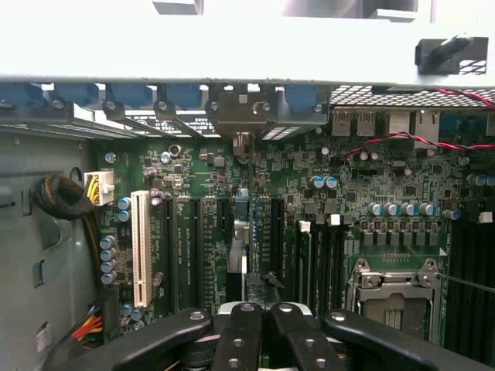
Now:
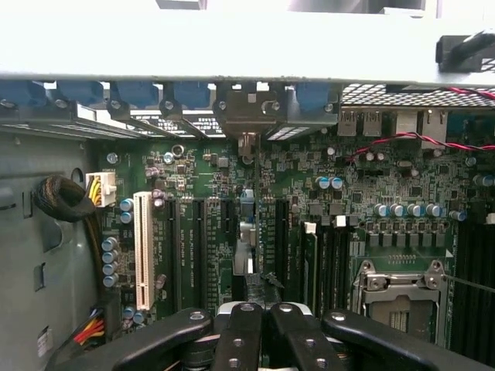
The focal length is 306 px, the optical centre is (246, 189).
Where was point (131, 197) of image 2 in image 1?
[129, 196]
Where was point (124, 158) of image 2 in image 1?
[122, 157]
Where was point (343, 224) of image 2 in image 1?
[338, 223]
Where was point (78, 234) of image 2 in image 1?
[77, 232]
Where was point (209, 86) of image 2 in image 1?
[201, 87]
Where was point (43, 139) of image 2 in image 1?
[42, 139]
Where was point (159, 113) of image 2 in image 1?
[153, 113]
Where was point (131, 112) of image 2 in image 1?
[126, 112]
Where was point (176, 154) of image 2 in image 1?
[173, 154]
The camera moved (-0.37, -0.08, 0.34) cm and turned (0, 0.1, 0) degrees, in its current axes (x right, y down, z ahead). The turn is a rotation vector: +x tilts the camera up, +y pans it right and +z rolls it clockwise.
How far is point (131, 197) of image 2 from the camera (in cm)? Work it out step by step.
Match in image 1: (129, 196)
Lens distortion: small
With the camera's turn undone = (129, 196) rotated by (0, -0.1, 0) degrees = (128, 196)
Parallax in x = 128 - 131 = -3 px, too small to triangulate
Estimated depth ~ 22.7 cm
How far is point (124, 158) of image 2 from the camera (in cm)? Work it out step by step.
Match in image 1: (122, 157)
Lens distortion: small
With the camera's turn undone = (122, 157) rotated by (0, -0.1, 0) degrees = (121, 157)
Parallax in x = 121 - 124 = -3 px, too small to triangulate
Estimated depth ~ 22.4 cm
